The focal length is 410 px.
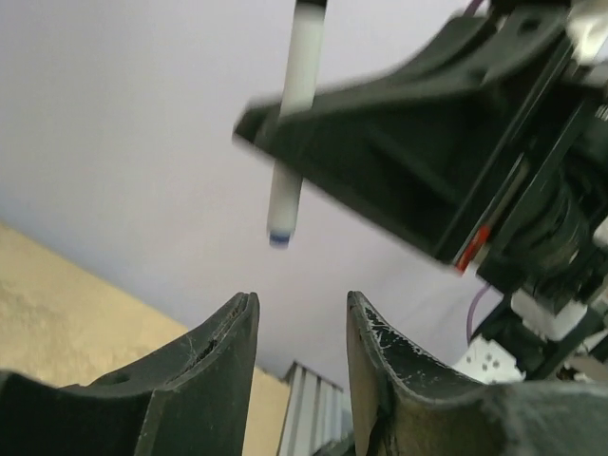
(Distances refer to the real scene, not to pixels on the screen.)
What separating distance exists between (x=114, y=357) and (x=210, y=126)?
34.1 cm

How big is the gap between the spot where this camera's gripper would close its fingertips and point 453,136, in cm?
8.1

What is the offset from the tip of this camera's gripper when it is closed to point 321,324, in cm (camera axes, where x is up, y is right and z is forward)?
(-13.4, 3.0, 52.6)

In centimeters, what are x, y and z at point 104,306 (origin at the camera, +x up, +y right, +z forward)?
(-11.2, -28.5, 59.3)

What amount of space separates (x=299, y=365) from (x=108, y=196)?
414 millimetres

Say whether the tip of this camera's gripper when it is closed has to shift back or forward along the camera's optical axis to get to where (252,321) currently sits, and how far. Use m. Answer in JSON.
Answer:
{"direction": "back", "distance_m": 0.023}

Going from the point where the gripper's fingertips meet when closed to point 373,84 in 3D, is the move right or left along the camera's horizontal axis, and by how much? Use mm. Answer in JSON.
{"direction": "right", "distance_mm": 25}

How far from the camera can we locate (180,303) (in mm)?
685

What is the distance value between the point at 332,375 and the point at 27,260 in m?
0.497

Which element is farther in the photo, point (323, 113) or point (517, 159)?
point (517, 159)

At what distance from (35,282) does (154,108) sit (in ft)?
0.955

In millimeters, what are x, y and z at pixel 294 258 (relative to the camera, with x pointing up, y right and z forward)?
(-49, -13, 650)

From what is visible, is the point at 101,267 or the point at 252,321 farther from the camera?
the point at 101,267

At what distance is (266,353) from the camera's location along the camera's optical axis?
0.697 metres

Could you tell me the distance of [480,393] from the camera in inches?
1.33

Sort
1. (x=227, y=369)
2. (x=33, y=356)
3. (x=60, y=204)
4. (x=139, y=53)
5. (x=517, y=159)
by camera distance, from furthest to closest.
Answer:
(x=60, y=204), (x=139, y=53), (x=33, y=356), (x=517, y=159), (x=227, y=369)

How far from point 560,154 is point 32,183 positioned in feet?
2.390

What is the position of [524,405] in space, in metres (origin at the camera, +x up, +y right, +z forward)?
(-0.014, 0.018, 0.031)

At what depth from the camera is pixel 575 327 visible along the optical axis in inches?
16.85

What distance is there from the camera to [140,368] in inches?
3.13

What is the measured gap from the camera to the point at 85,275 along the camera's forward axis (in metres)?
0.629

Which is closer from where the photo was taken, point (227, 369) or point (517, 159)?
point (227, 369)

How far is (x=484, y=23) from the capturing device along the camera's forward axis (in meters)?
0.159

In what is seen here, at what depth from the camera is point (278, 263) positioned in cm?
65.5

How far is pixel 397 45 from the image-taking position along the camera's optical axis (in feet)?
1.915

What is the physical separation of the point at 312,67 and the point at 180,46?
0.549 meters

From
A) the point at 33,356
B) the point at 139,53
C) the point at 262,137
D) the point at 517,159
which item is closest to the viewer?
the point at 262,137
